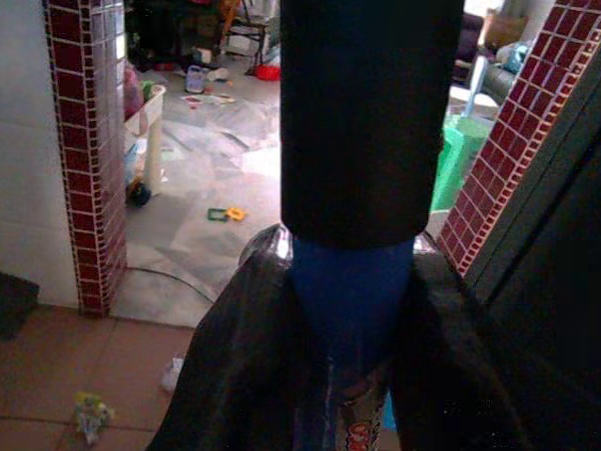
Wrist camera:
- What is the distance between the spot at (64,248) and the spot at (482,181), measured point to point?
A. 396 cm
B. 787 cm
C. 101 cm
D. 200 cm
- C. 101 cm
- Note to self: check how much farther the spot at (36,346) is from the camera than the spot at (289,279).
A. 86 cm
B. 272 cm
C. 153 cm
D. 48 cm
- A. 86 cm
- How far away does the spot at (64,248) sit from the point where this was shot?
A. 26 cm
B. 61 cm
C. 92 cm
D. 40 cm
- C. 92 cm
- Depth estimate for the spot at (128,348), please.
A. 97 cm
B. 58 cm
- A. 97 cm
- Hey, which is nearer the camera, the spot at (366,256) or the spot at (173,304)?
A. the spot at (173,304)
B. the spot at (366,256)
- B. the spot at (366,256)
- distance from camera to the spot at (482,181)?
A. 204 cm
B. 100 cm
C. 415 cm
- B. 100 cm
